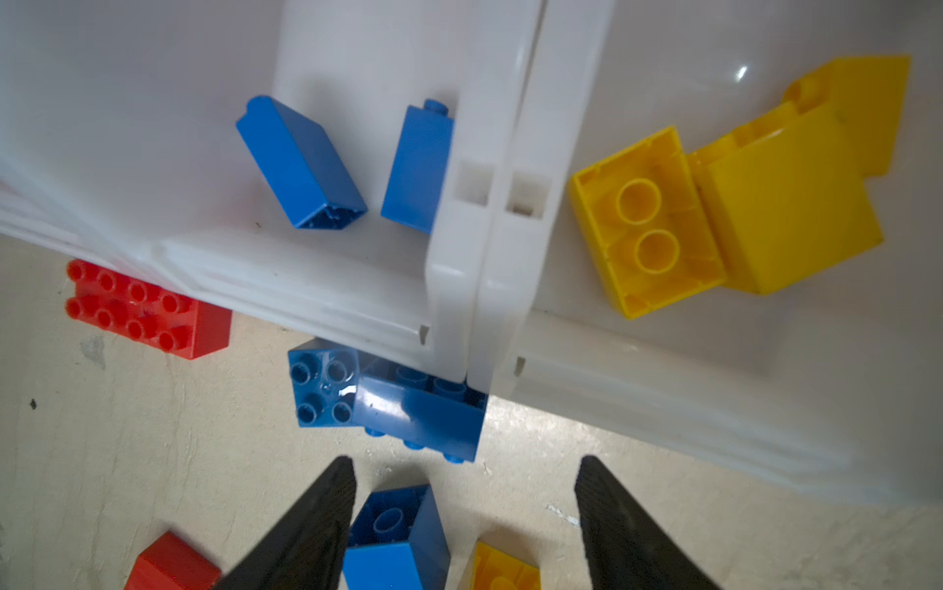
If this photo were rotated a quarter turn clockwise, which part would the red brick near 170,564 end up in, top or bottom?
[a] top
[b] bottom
[a]

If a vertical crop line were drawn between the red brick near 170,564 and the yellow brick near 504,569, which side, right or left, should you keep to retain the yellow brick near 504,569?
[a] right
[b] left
[a]

